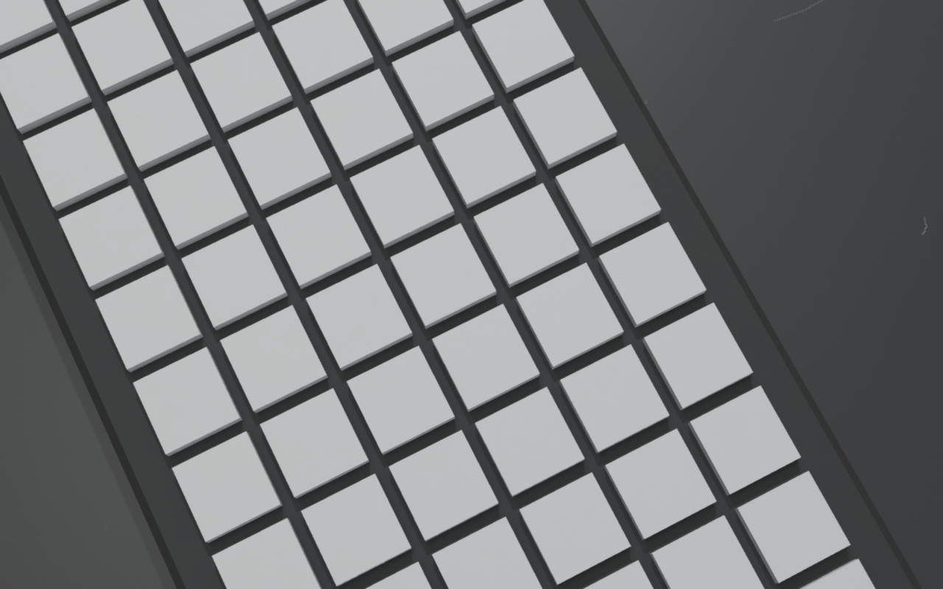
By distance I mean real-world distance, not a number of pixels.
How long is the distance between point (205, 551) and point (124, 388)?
0.121 feet

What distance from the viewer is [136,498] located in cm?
26.8

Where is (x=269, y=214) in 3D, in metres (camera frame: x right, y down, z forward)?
(-0.042, -0.017, 0.280)

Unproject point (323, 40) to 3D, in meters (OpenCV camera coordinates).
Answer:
(-0.031, -0.054, 0.286)

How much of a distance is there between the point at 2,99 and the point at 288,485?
10.3cm

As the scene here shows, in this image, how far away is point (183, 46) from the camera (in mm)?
285

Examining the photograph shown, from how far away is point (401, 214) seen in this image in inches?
10.90

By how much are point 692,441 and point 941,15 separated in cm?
11.7

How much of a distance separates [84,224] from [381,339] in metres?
0.066

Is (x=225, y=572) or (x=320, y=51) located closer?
(x=225, y=572)

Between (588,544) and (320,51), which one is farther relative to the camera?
(320,51)

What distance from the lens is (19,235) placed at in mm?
281

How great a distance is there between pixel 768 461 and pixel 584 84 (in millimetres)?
86

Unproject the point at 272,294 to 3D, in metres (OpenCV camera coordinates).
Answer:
(-0.040, 0.000, 0.273)

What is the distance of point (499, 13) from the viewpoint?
0.942ft

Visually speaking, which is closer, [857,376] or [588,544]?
[588,544]

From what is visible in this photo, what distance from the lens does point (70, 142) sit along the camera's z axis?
0.920ft

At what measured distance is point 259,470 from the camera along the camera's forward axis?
0.265 m

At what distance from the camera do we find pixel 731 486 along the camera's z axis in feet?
0.866

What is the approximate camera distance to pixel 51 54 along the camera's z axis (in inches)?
11.22
